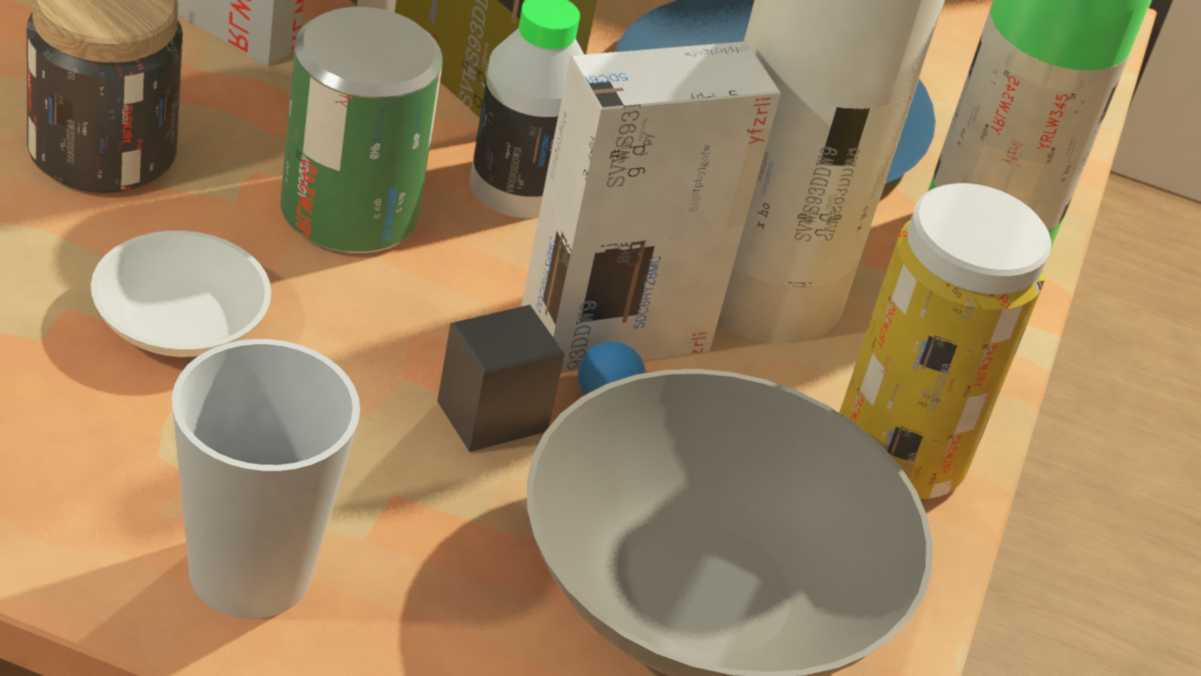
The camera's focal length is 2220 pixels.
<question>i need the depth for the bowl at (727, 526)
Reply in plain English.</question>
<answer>Seen from the camera, the bowl at (727, 526) lies at a depth of 105.7 cm.</answer>
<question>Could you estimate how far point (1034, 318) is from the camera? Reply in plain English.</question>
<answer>The z-distance from the camera to point (1034, 318) is 121.8 cm.</answer>
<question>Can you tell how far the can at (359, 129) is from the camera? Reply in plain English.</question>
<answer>From where the picture was taken, the can at (359, 129) is about 110.2 cm away.</answer>
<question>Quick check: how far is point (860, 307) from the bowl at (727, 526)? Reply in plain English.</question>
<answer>A straight line from point (860, 307) to the bowl at (727, 526) would be 19.5 cm long.</answer>
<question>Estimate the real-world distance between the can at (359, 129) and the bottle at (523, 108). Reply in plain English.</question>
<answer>Measured point to point, the can at (359, 129) and the bottle at (523, 108) are 9.9 cm apart.</answer>
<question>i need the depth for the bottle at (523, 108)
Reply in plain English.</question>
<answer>The picture puts the bottle at (523, 108) at a depth of 115.9 cm.</answer>
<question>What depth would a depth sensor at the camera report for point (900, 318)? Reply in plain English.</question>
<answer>Relative to the camera, point (900, 318) sits at a depth of 103.1 cm.</answer>
